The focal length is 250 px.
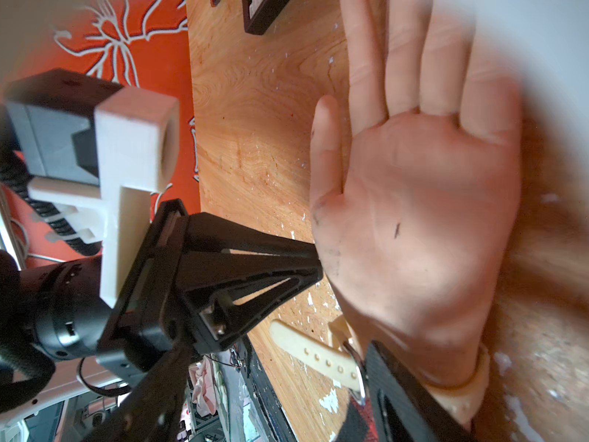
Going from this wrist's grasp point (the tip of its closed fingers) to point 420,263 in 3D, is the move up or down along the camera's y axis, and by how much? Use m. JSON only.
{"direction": "up", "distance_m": 0.033}

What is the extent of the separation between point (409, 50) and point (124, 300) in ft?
0.55

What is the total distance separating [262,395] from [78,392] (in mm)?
272

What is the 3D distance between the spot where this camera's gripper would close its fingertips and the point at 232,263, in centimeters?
5.7

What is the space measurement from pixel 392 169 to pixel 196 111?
1.880 feet

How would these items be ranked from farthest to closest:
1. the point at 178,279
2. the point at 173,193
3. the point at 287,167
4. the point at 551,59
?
1. the point at 173,193
2. the point at 287,167
3. the point at 178,279
4. the point at 551,59

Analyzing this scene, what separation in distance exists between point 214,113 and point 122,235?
383mm

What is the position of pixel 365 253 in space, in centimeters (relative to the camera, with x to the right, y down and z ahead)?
(3.2, 1.4, 11.8)

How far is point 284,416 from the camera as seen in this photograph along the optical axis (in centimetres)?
34.5

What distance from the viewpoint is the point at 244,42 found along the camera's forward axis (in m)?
0.29

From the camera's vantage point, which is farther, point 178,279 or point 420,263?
point 178,279

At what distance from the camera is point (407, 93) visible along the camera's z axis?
112mm

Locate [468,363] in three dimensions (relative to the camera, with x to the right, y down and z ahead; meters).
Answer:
(0.068, 0.052, 0.104)

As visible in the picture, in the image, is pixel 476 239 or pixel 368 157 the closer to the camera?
pixel 476 239

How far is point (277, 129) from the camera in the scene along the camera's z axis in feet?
0.82

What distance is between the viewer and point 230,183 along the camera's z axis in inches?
16.23

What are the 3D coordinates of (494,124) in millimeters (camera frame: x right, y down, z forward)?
(71, -32, 93)

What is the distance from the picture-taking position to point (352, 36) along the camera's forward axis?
12.6cm

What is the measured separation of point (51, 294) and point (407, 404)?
0.18 m

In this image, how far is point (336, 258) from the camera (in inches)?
4.96

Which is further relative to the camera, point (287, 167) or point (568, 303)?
point (287, 167)

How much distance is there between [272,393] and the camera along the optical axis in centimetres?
37.3

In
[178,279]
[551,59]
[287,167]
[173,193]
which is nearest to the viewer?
[551,59]

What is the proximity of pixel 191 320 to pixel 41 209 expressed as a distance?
0.09m

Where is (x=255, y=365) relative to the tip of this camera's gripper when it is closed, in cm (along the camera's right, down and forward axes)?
(-6.3, 18.3, 33.1)

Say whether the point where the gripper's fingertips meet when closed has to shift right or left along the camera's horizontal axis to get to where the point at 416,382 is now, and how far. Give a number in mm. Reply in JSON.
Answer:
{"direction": "right", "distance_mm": 42}

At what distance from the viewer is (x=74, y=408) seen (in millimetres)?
653
